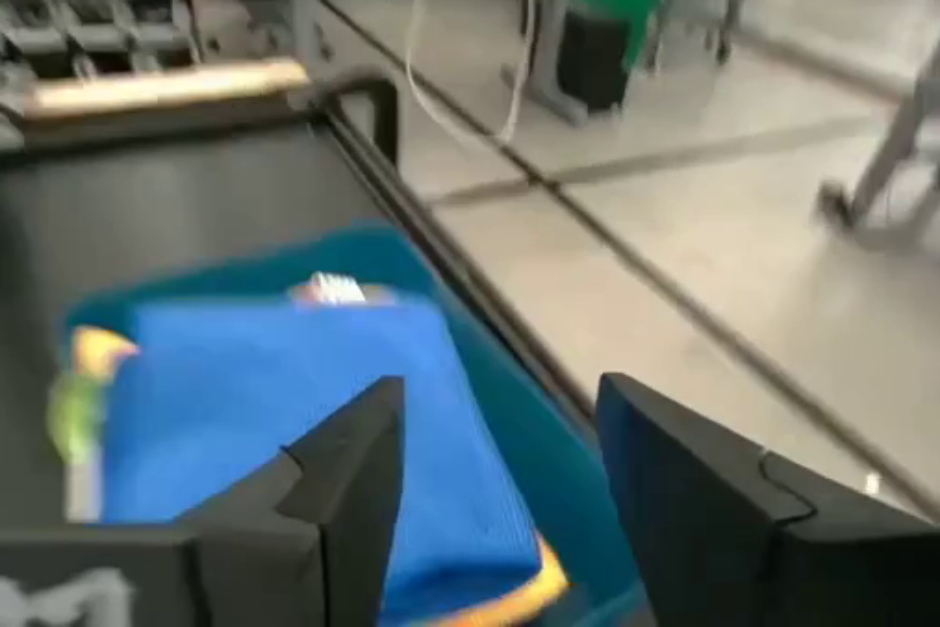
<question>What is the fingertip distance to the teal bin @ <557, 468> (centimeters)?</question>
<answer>16.9 cm away.</answer>
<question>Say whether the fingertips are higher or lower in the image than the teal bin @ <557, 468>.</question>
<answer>The fingertips are higher in the image.</answer>
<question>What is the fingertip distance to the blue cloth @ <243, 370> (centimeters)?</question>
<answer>15.1 cm away.</answer>
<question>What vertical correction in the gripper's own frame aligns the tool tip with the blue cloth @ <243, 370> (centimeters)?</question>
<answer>It's 5.3 cm down.</answer>
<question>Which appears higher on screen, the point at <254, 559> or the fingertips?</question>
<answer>The fingertips are higher in the image.</answer>
